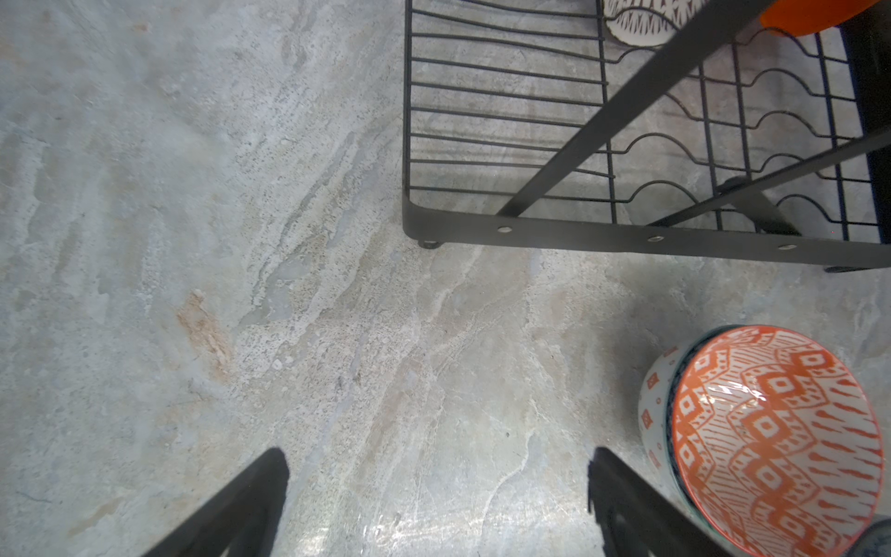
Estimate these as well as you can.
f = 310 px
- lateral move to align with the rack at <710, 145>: right 235 mm
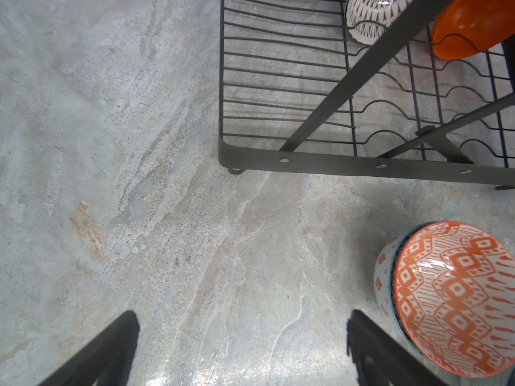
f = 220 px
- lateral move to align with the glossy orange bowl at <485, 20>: right 299 mm
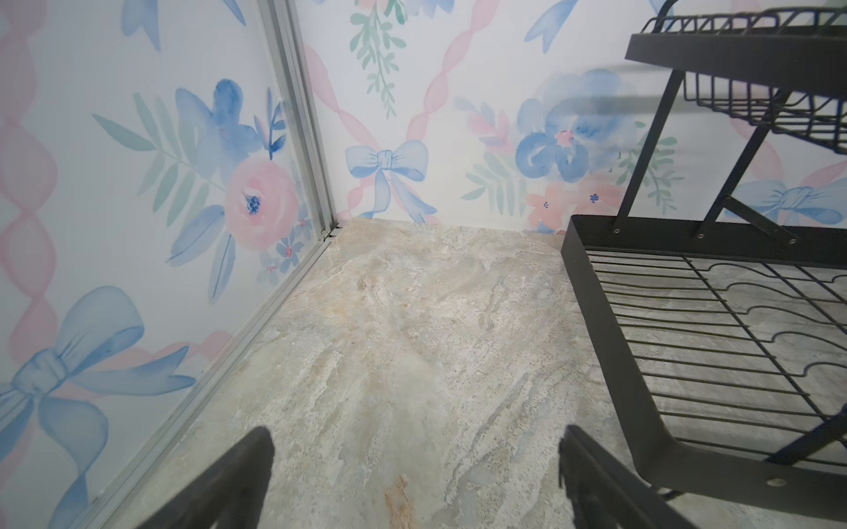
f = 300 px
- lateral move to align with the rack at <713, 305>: right 339 mm
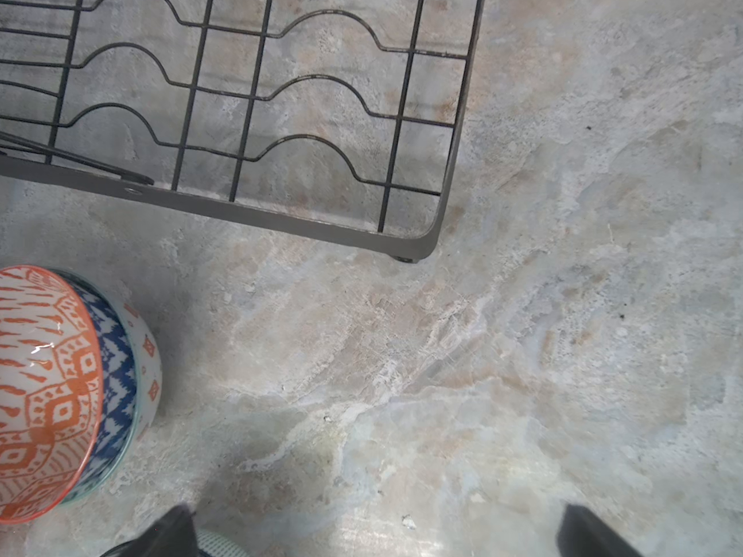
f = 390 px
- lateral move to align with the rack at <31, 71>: left 257 mm
